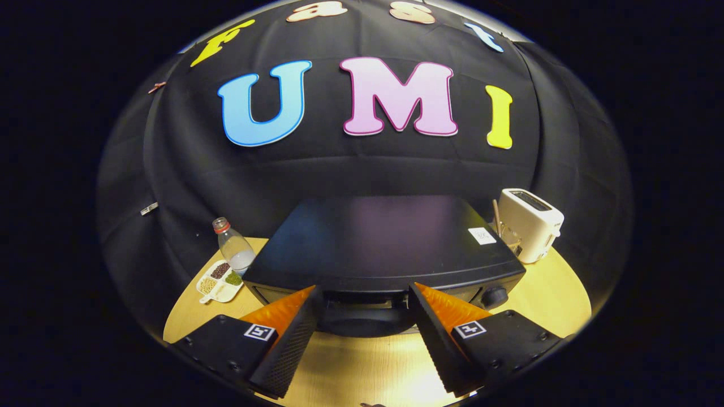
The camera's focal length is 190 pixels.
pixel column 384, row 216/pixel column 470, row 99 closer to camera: pixel column 384, row 216
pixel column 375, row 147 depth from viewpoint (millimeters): 521
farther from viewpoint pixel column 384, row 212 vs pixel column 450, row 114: pixel column 450, row 114
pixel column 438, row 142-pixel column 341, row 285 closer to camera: pixel column 341, row 285
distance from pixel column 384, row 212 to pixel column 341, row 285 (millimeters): 162
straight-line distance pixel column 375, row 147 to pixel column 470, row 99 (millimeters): 410
